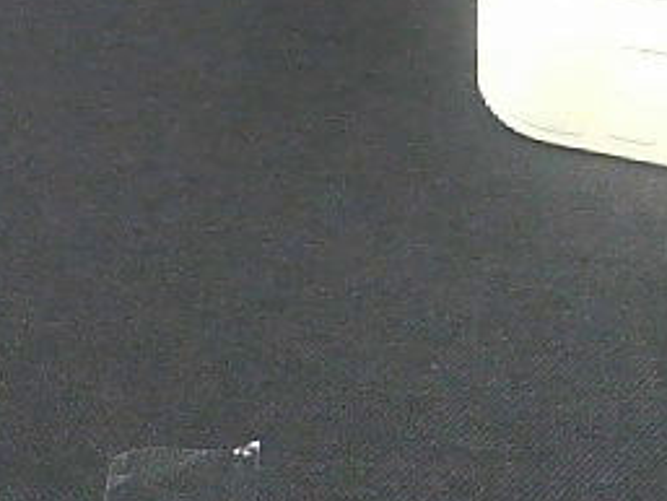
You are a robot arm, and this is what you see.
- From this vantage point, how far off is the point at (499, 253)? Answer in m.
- around 0.414 m
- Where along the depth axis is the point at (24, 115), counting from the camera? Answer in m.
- around 0.446 m
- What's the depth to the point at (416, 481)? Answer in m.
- around 0.369 m
